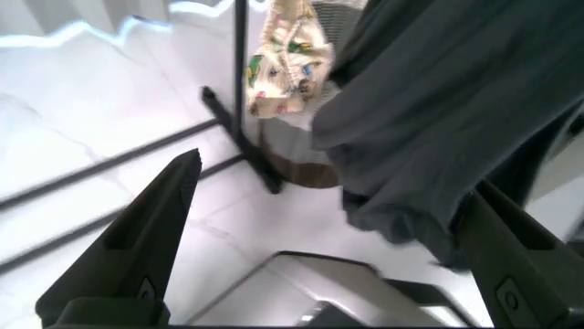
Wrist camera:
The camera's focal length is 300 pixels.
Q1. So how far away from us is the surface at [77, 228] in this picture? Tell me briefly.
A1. 65.3 cm from the camera.

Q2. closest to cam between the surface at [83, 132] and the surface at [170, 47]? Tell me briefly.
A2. The surface at [83, 132] sits closer.

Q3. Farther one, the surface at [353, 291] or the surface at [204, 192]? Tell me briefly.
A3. the surface at [204, 192]

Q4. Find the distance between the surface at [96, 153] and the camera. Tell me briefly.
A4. Approximately 76.4 cm.

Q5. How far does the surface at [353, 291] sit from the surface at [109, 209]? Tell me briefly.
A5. Around 58.7 cm, point to point.

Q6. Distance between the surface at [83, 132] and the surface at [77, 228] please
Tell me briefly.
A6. That's roughly 28.4 cm.

